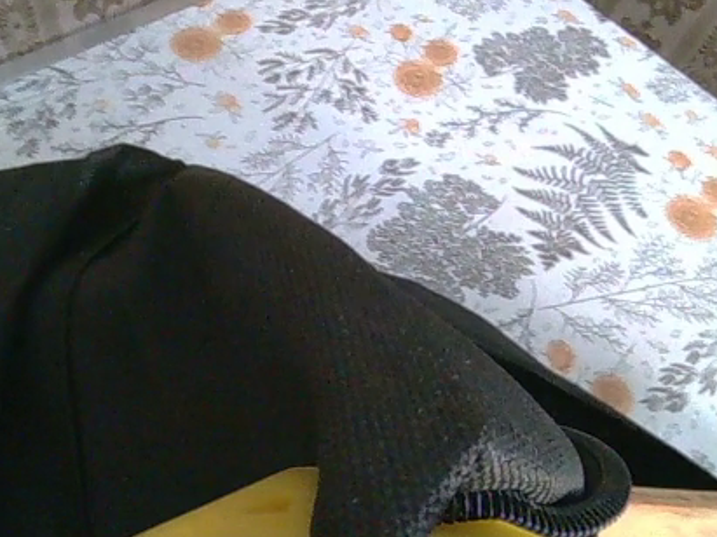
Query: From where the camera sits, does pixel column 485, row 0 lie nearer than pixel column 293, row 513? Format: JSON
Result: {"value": false}
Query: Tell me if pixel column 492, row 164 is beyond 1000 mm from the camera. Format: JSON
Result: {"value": false}
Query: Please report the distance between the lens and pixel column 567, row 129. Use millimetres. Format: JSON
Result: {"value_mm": 555}
